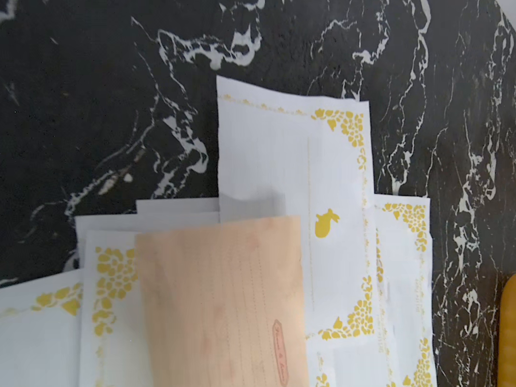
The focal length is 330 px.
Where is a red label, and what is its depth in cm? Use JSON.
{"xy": [280, 353], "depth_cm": 17.9}
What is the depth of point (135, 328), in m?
0.145
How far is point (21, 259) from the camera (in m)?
0.133
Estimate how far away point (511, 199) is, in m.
0.355
